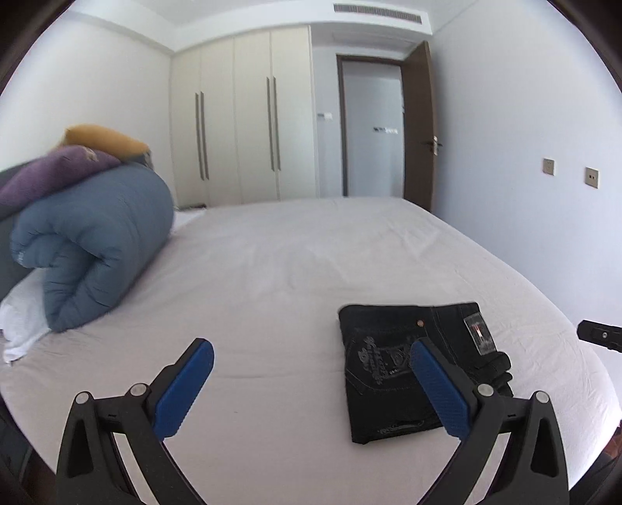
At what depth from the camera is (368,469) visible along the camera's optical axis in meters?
0.18

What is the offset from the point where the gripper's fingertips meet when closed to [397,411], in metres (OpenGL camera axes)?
(0.092, -0.116, -0.075)

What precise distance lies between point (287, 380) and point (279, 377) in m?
0.01

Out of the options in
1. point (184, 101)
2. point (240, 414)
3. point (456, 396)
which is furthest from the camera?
point (184, 101)

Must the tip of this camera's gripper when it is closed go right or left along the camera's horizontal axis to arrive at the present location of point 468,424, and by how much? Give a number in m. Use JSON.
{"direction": "right", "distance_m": 0.052}

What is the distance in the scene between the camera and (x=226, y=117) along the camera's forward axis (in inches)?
99.08

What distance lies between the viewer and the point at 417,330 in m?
0.31

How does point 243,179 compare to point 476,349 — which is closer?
point 476,349

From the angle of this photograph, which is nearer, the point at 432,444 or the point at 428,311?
the point at 432,444

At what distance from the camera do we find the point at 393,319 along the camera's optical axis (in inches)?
13.44

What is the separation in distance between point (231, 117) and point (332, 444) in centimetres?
329.5

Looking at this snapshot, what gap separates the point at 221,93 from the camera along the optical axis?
2.36m

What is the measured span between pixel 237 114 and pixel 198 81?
2.715 feet

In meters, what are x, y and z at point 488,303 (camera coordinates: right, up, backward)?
(0.398, -0.080, -0.421)

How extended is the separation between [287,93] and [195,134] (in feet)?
4.29

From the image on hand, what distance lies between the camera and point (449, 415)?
2.56 inches

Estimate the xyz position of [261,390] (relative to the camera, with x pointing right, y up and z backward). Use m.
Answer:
(-0.067, -0.173, -0.299)

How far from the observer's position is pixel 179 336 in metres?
0.40

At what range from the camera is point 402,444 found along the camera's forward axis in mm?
200

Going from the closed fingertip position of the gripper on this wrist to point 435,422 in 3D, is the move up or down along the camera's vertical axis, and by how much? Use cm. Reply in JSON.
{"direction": "down", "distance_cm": 12.7}

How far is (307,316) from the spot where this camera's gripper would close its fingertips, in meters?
0.33

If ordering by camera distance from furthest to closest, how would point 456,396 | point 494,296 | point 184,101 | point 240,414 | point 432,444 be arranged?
point 184,101 → point 494,296 → point 240,414 → point 432,444 → point 456,396

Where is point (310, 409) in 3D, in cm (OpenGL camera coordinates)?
(0.1, -18.2, -26.9)

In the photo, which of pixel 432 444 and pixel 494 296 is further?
pixel 494 296

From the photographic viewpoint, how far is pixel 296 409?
27.1 cm

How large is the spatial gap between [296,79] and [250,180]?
4.957 ft

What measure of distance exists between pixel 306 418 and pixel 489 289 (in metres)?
0.51
